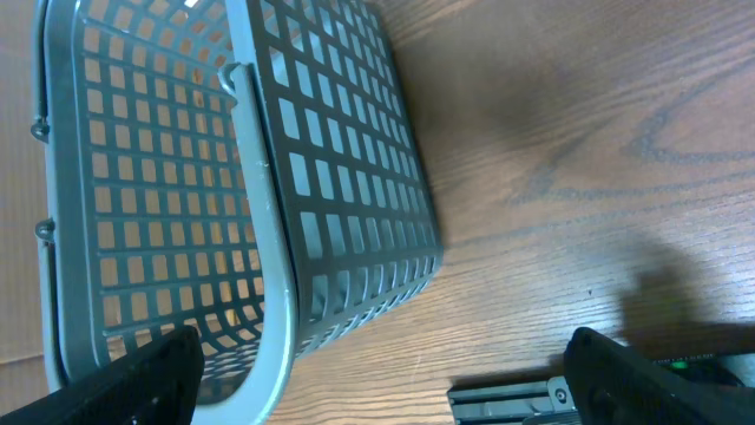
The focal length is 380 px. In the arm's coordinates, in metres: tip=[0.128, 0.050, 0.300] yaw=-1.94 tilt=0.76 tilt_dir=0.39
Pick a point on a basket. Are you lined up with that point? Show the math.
Basket: at (302, 161)
Going straight down, the gripper lands at: (562, 270)
Gap right in the image ≈ -0.089 m
Gap up in the image ≈ 0.067 m
Image right, in the arm's axes = (cos(yaw), sin(yaw)) = (cos(-1.94), sin(-1.94)) = (-0.361, -0.933)
Image up, in the arm's axes = (-sin(yaw), cos(yaw)) = (0.933, -0.361)
Move = gap right × image right + gap up × image up = -0.089 × (-0.361, -0.933) + 0.067 × (0.933, -0.361) = (0.095, 0.059) m
New position = tip + move = (0.128, 0.050) + (0.095, 0.059) = (0.223, 0.109) m
Length of the move = √(0.095² + 0.059²) = 0.112 m
Lined up (within 0.02 m)? 0.112 ≥ 0.02, so no
